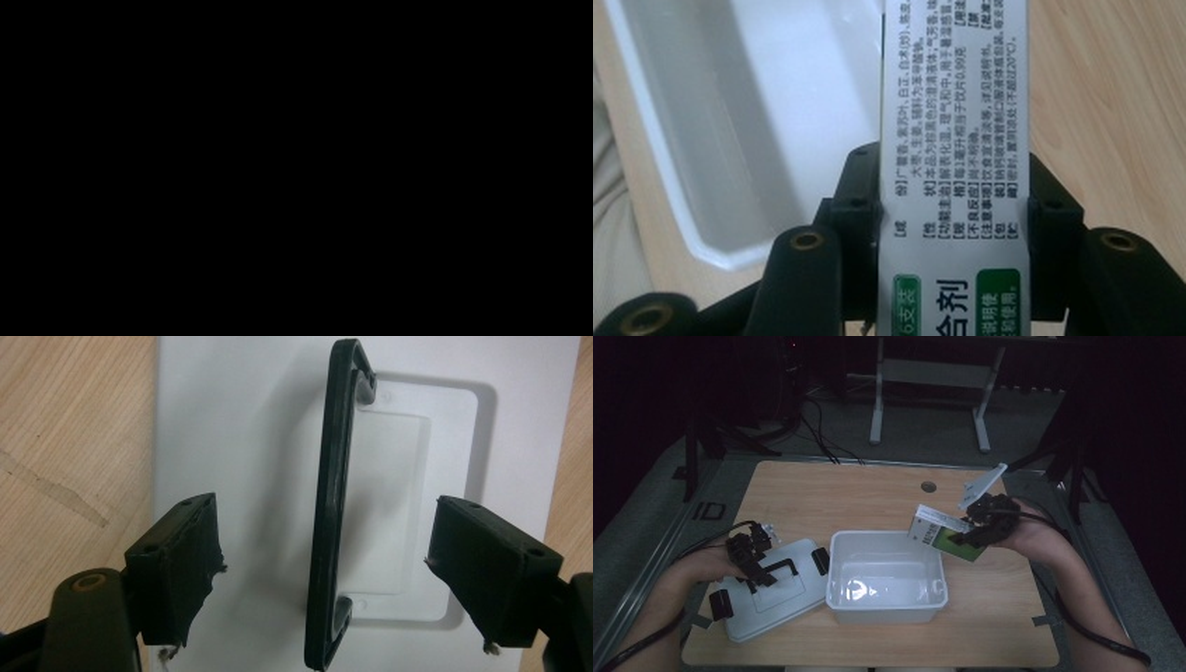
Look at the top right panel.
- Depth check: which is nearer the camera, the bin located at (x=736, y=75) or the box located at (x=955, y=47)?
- the box
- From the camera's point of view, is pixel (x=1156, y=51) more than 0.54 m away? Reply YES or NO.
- NO
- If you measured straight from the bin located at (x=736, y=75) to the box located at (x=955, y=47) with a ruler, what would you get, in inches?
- around 11.7 in
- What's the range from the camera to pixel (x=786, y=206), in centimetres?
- around 32.7 cm
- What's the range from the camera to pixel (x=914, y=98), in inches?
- around 3.3 in
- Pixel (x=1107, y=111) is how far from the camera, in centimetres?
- around 36.6 cm
